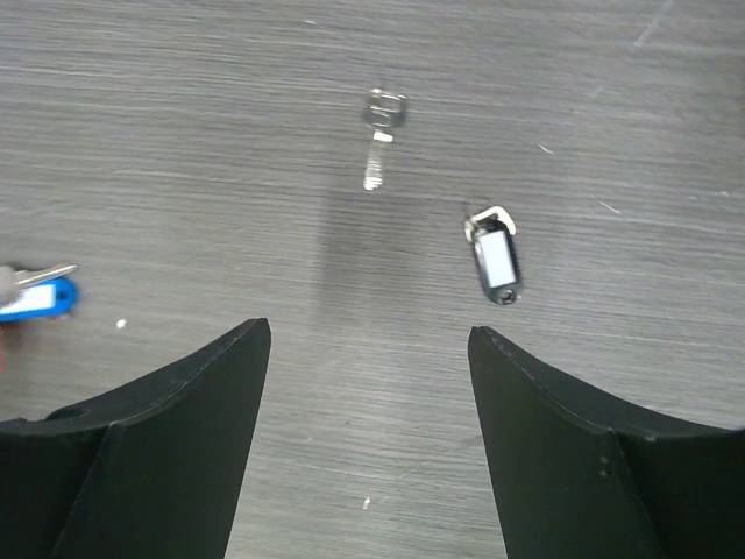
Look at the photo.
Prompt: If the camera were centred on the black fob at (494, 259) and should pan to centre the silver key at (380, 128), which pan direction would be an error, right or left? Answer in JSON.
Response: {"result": "right"}

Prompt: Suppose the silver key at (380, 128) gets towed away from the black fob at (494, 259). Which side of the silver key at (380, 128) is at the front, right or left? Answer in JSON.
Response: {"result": "left"}

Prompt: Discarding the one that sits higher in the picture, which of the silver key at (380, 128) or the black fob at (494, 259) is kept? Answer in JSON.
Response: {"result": "the black fob"}

